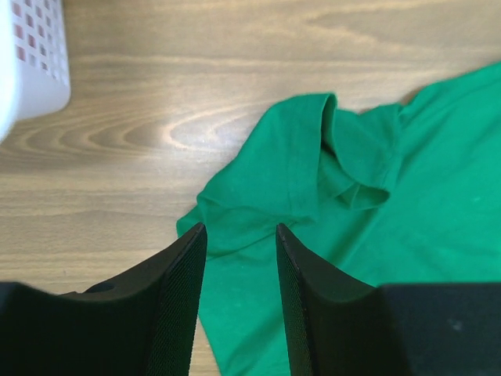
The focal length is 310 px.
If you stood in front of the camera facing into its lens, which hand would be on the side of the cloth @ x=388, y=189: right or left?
left

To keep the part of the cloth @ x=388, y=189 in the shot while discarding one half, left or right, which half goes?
left

